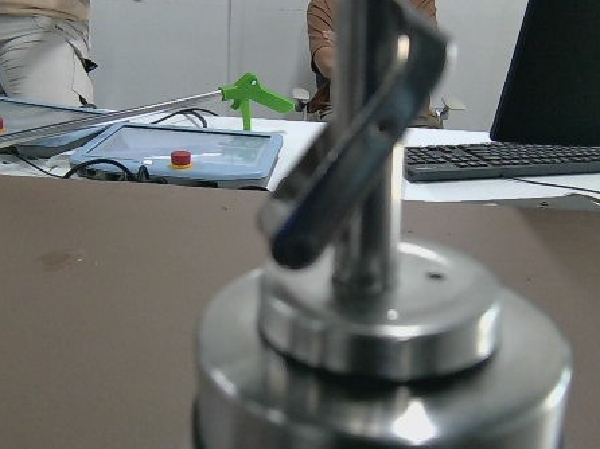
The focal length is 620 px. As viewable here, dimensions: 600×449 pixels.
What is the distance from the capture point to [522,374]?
16.2 cm

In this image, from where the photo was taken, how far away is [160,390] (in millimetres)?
343

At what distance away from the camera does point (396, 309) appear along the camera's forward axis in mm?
155

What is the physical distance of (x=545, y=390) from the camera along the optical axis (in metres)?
0.160

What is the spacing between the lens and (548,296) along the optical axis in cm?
47.2

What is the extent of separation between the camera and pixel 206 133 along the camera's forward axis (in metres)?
1.067

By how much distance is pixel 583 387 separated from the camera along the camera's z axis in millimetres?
372

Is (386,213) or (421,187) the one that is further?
(421,187)

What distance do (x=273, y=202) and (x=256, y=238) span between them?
0.372 meters

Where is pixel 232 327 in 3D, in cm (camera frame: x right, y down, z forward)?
(-1.9, 2.9, 17.4)

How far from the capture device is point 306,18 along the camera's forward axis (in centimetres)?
237.3

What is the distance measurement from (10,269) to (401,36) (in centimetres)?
39.7

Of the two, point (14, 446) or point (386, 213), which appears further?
point (14, 446)

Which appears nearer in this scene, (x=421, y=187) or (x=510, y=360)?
(x=510, y=360)

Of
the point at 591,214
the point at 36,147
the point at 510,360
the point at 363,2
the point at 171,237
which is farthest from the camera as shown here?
the point at 36,147

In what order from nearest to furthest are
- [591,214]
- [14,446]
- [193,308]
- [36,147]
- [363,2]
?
[363,2] < [14,446] < [193,308] < [591,214] < [36,147]

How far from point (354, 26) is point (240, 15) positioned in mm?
2348

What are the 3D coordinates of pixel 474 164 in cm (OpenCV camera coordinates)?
(28.9, -9.9, 103.9)

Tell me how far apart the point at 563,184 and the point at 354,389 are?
0.990 meters

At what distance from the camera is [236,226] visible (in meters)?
0.550

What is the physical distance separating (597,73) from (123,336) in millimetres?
598

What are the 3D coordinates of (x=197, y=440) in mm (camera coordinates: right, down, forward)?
(-28, 59, 169)

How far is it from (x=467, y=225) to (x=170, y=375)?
340 mm
